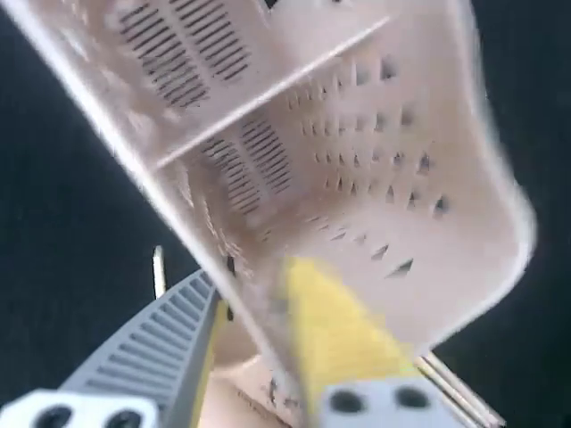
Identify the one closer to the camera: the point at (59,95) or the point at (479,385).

the point at (59,95)

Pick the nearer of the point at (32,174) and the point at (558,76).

the point at (32,174)

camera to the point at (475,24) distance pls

approximately 26.3 cm

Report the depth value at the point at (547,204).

approximately 27.9 cm

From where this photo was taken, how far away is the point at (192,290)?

approximately 11.4 cm

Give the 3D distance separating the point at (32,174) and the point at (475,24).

approximately 28.7 cm

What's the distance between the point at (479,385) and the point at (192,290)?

approximately 25.2 cm

